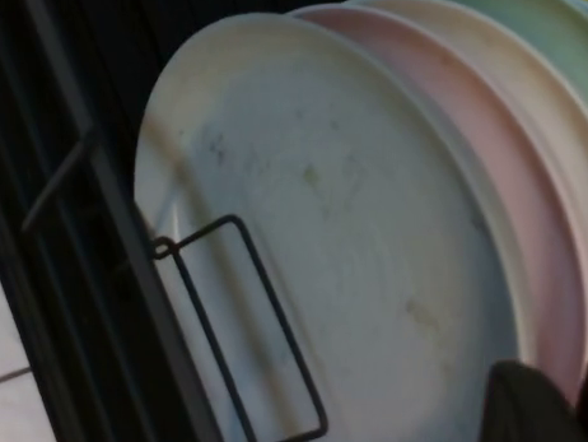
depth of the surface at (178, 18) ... 38 cm
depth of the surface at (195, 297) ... 32 cm
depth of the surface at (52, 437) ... 29 cm
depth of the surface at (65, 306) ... 31 cm
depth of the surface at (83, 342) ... 31 cm
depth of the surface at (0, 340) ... 30 cm
